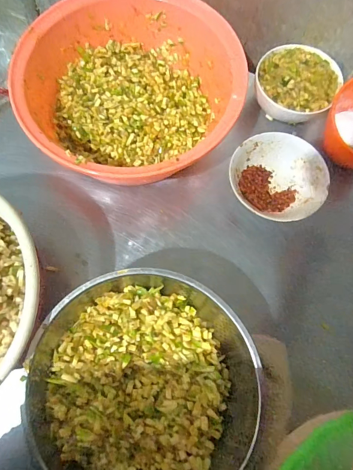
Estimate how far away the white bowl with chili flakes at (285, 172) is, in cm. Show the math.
Edges: (229, 177), (330, 177)
Actual span: about 15.7 cm
Span in pixels = 330 - 229 = 101 px
Focal length: about 340 px
Distance = focal length * actual span / span in pixels = 340 * 15.7 / 101 = 52.9 cm
